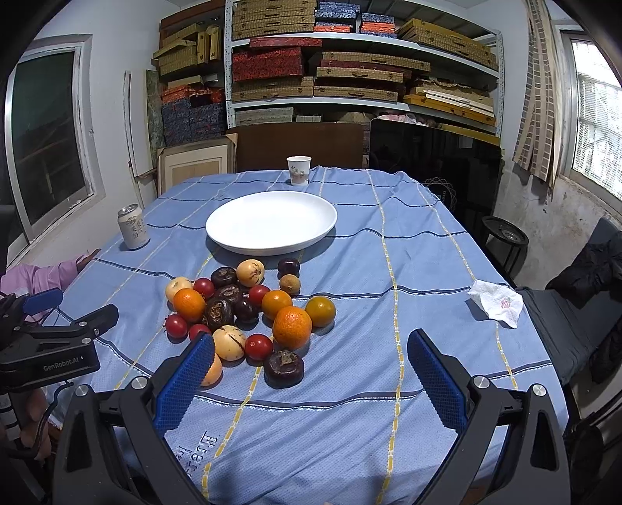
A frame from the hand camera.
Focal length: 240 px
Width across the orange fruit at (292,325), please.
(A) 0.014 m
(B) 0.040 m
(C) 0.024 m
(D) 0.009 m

B

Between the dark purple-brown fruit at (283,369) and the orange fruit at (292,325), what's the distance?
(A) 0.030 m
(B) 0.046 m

B

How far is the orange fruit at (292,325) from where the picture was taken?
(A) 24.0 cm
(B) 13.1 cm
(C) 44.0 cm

A

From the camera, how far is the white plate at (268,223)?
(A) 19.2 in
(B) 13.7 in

A

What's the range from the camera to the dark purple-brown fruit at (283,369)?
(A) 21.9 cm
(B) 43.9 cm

A

